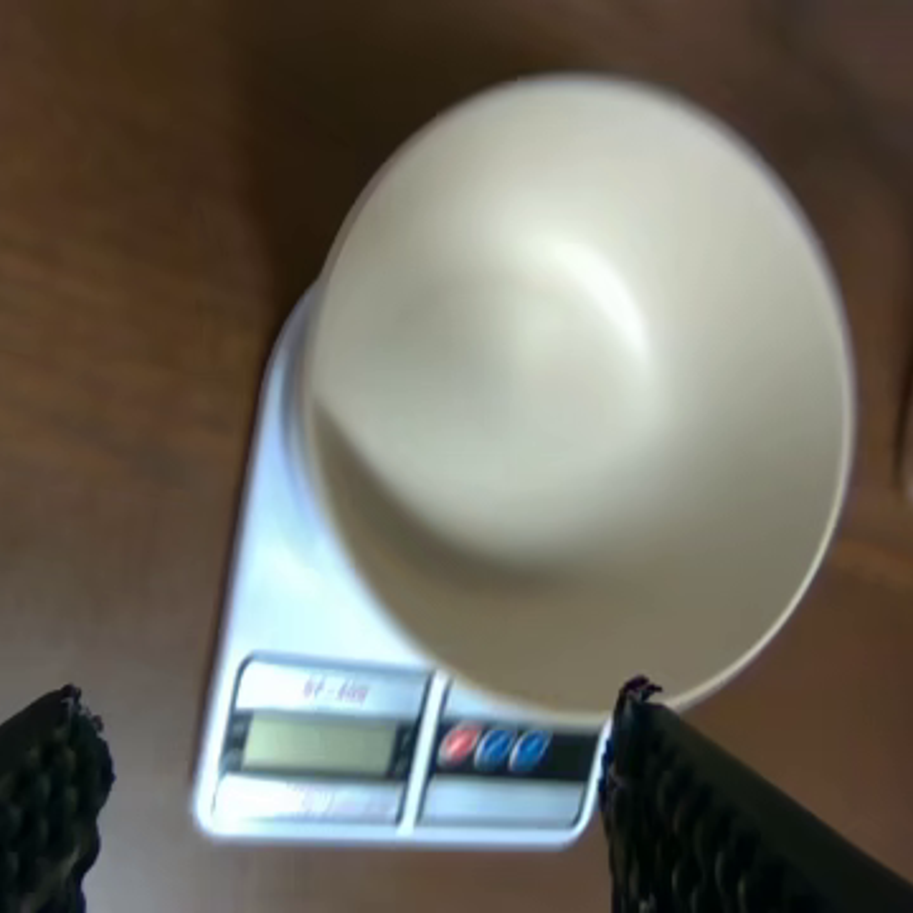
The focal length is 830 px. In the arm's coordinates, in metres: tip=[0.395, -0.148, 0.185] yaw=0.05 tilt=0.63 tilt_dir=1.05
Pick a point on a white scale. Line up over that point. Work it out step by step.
White scale: pixel (358, 751)
Spot straight below the gripper: (146, 589)
Gap right in the image ≈ 0.069 m
Gap up in the image ≈ -0.055 m
Image right, in the arm's axes = (cos(yaw), sin(yaw)) = (cos(0.05), sin(0.05)) = (0.999, 0.050)
Image up, in the arm's axes = (-sin(yaw), cos(yaw)) = (-0.050, 0.999)
Move = gap right * image right + gap up * image up = 0.069 * (0.999, 0.050) + (-0.055) * (-0.050, 0.999) = (0.072, -0.051) m
Target = tip + move = (0.395, -0.148) + (0.072, -0.051) = (0.467, -0.199) m
Distance to move = sqrt(0.072^2 + (-0.051)^2) = 0.088 m
Lined up to begin with (within 0.02 m)? 0.088 >= 0.02, so no
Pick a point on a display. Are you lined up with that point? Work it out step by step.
Display: pixel (295, 744)
Spot straight below the gripper: (146, 589)
Gap right in the image ≈ 0.048 m
Gap up in the image ≈ -0.050 m
Image right, in the arm's axes = (cos(yaw), sin(yaw)) = (cos(0.05), sin(0.05)) = (0.999, 0.050)
Image up, in the arm's axes = (-sin(yaw), cos(yaw)) = (-0.050, 0.999)
Move = gap right * image right + gap up * image up = 0.048 * (0.999, 0.050) + (-0.050) * (-0.050, 0.999) = (0.050, -0.048) m
Target = tip + move = (0.395, -0.148) + (0.050, -0.048) = (0.445, -0.196) m
Distance to move = sqrt(0.050^2 + (-0.048)^2) = 0.069 m
Lined up (within 0.02 m)? 0.069 >= 0.02, so no
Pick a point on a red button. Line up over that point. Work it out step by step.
Red button: pixel (460, 739)
Spot straight below the gripper: (146, 589)
Gap right in the image ≈ 0.107 m
Gap up in the image ≈ -0.053 m
Image right, in the arm's axes = (cos(yaw), sin(yaw)) = (cos(0.05), sin(0.05)) = (0.999, 0.050)
Image up, in the arm's axes = (-sin(yaw), cos(yaw)) = (-0.050, 0.999)
Move = gap right * image right + gap up * image up = 0.107 * (0.999, 0.050) + (-0.053) * (-0.050, 0.999) = (0.110, -0.048) m
Target = tip + move = (0.395, -0.148) + (0.110, -0.048) = (0.505, -0.196) m
Distance to move = sqrt(0.110^2 + (-0.048)^2) = 0.120 m
Lined up to begin with (within 0.02 m)? 0.120 >= 0.02, so no
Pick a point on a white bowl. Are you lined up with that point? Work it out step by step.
White bowl: pixel (576, 379)
Spot straight below the gripper: (146, 589)
Gap right in the image ≈ 0.135 m
Gap up in the image ≈ 0.073 m
Image right, in the arm's axes = (cos(yaw), sin(yaw)) = (cos(0.05), sin(0.05)) = (0.999, 0.050)
Image up, in the arm's axes = (-sin(yaw), cos(yaw)) = (-0.050, 0.999)
Move = gap right * image right + gap up * image up = 0.135 * (0.999, 0.050) + 0.073 * (-0.050, 0.999) = (0.131, 0.080) m
Target = tip + move = (0.395, -0.148) + (0.131, 0.080) = (0.526, -0.068) m
Distance to move = sqrt(0.131^2 + 0.080^2) = 0.153 m
Lined up (within 0.02 m)? 0.153 >= 0.02, so no
